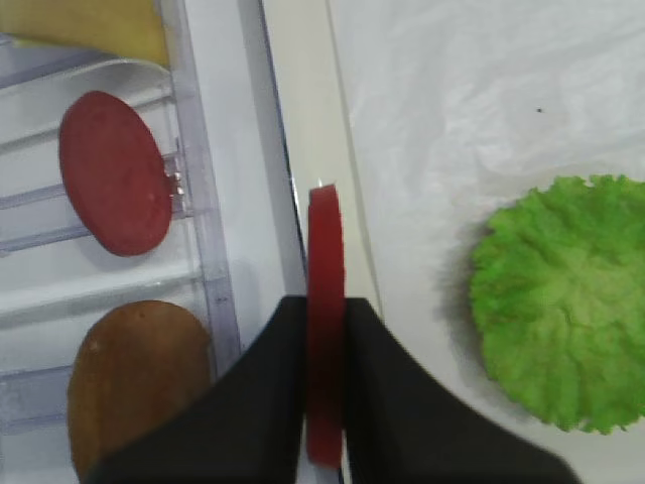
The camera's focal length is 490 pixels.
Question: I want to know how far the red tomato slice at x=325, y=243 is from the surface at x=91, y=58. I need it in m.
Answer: 0.272 meters

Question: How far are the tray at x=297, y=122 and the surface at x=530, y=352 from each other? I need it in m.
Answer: 0.167 meters

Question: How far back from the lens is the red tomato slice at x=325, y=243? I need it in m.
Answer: 0.109 meters

